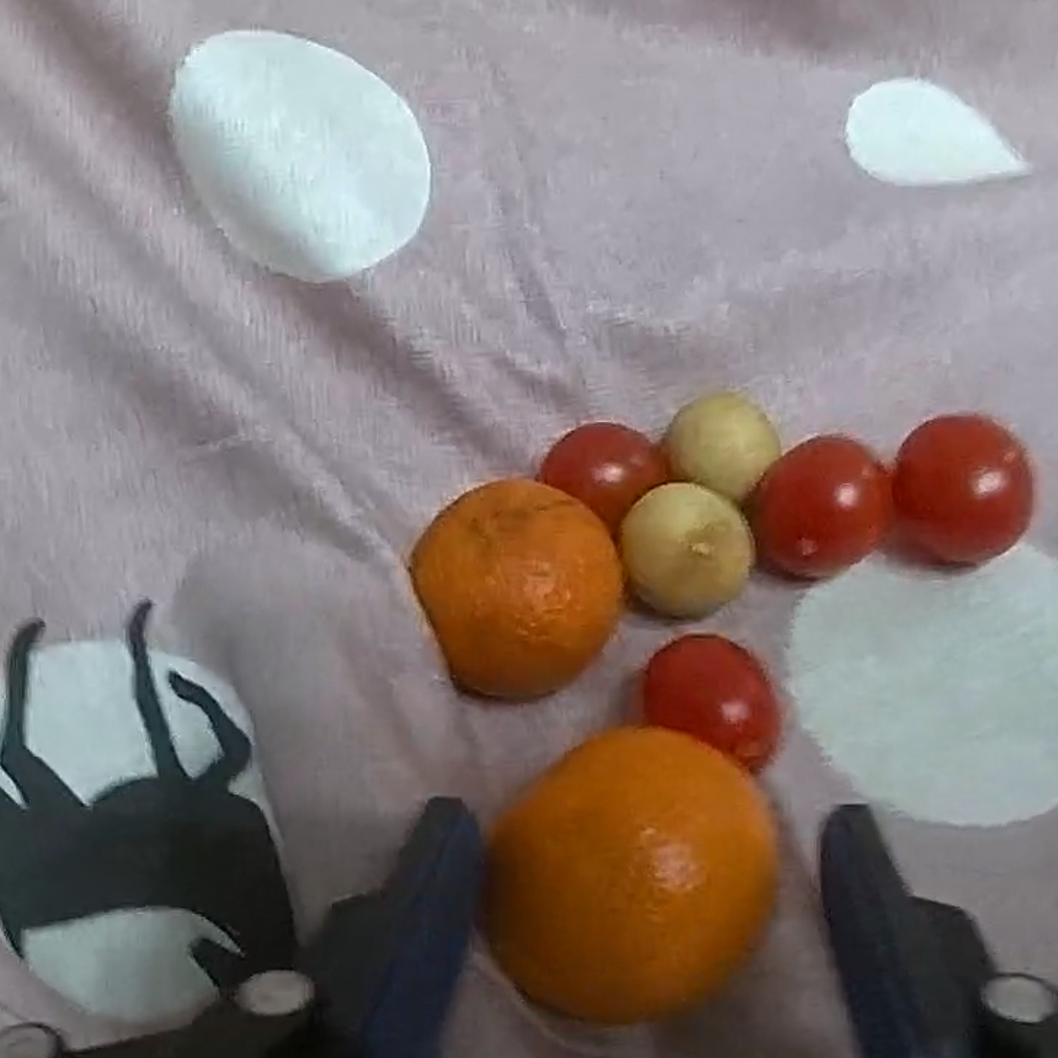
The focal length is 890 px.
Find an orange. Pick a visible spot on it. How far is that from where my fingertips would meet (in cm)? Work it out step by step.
Where the fingertips would meet: pixel (657, 835), depth ≈ 13.1 cm
Orange: pixel (638, 862), depth ≈ 11.0 cm
Ahead = object depth − fingertip depth = 11.0 − 13.1 = -2.1 cm
Right of the fingertips ≈ -0.2 cm
Down from the fingertips ≈ -0.2 cm
Straight-line distance = √(ahead² + right² + down²) = √((-2.1)² + (-0.2)² + (-0.2)²) = 2.1 cm
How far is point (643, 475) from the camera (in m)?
0.181
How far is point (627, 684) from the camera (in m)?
0.172
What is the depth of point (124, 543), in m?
0.149
